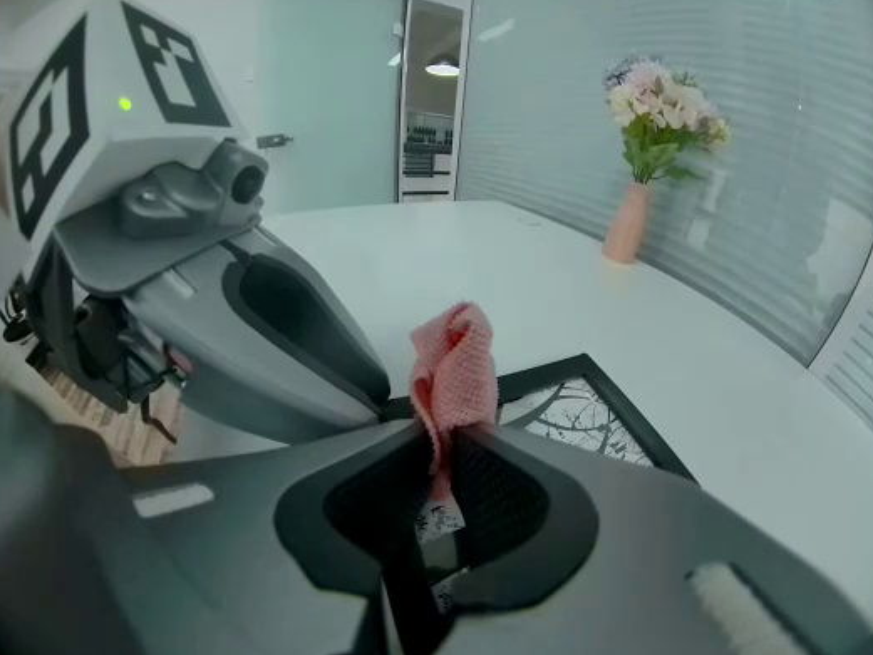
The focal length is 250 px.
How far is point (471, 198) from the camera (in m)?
0.871
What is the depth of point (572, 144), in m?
0.475
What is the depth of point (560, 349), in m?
0.187
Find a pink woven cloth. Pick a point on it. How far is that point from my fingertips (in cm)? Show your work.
Where the fingertips would meet: pixel (428, 413), depth ≈ 10.7 cm
Pink woven cloth: pixel (453, 376), depth ≈ 10.1 cm
Forward = object depth - fingertip depth = 10.1 - 10.7 = -0.6 cm
Right of the fingertips ≈ 1.1 cm
Down from the fingertips ≈ -2.0 cm
Straight-line distance = √(forward² + right² + down²) = √((-0.6)² + 1.1² + (-2.0)²) = 2.4 cm
